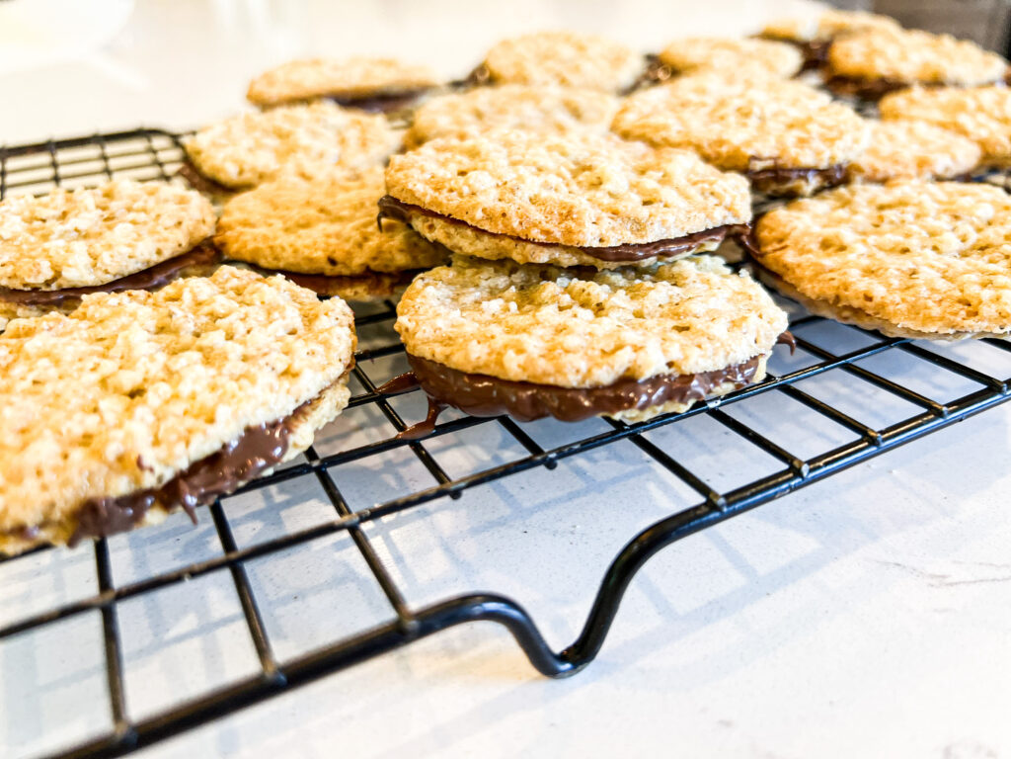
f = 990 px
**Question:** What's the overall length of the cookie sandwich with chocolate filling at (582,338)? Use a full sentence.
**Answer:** The maximum extent of the cookie sandwich with chocolate filling at (582,338) is roughly 6.9 cm.

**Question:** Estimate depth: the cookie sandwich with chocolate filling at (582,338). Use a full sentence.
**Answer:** The estimated depth of the cookie sandwich with chocolate filling at (582,338) from the camera is 17.5 cm.

